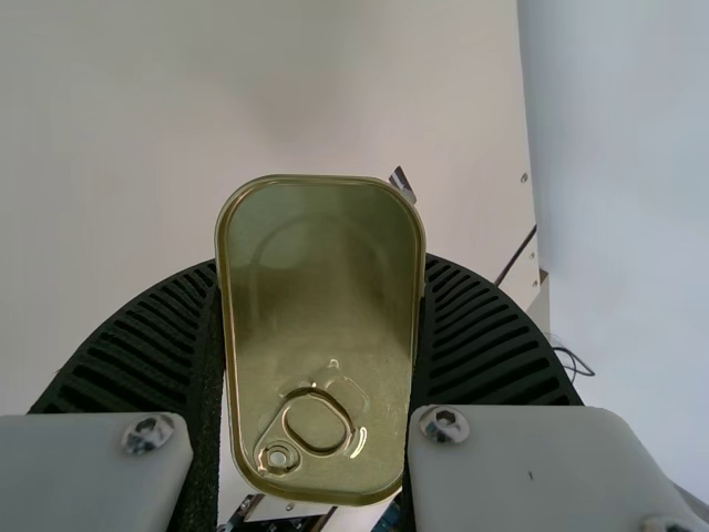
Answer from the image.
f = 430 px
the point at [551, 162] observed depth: 68 cm.
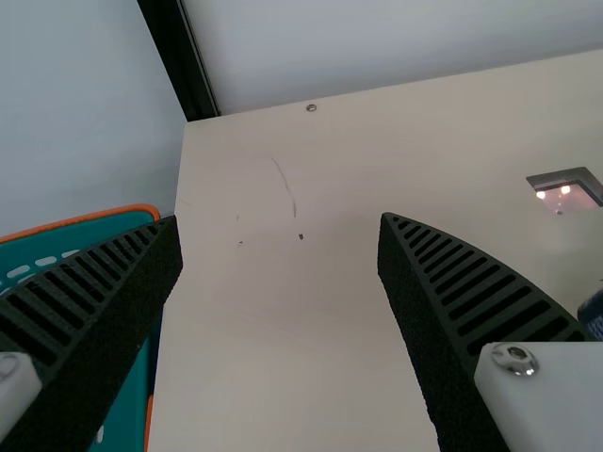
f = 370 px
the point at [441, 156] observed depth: 40 cm.
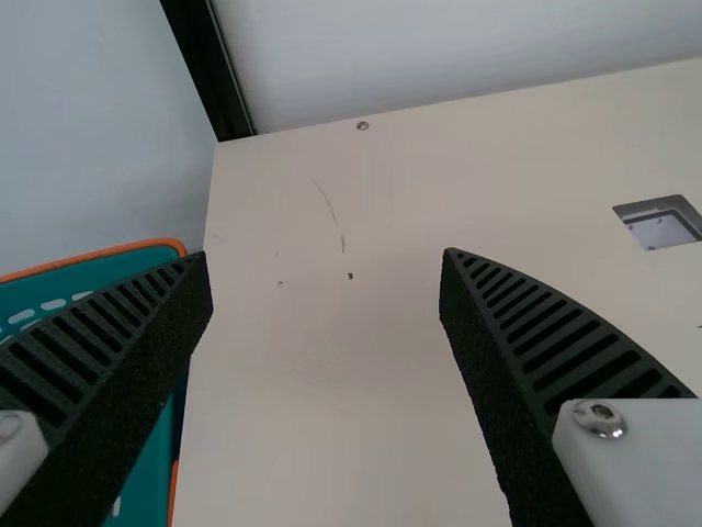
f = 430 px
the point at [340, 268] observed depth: 36 cm.
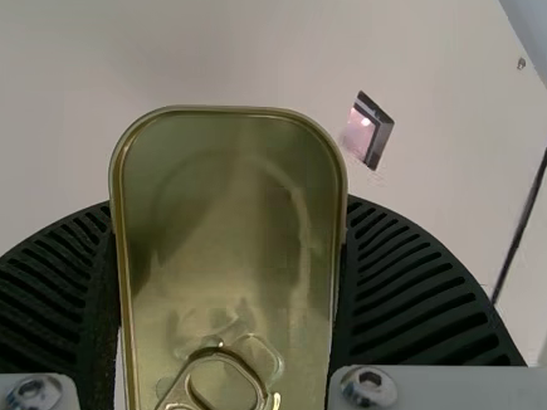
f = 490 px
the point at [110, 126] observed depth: 29 cm.
